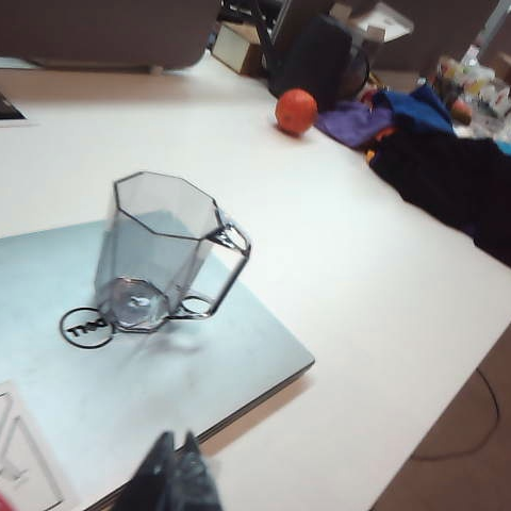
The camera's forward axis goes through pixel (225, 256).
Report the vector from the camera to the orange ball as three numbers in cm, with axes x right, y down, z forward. (12.7, -26.4, 85.4)
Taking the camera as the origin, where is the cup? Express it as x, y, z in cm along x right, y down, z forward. (-3.7, -2.9, 37.4)
